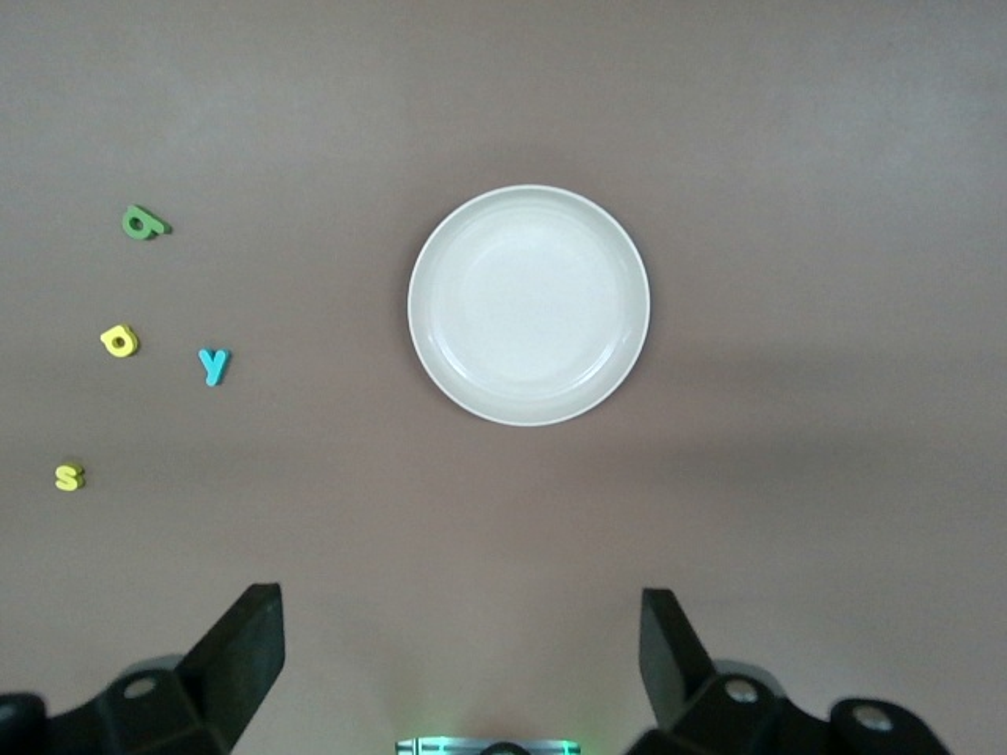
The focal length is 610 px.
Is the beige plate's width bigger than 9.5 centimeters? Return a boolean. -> true
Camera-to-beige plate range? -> The image puts the beige plate at a depth of 51.9 centimeters.
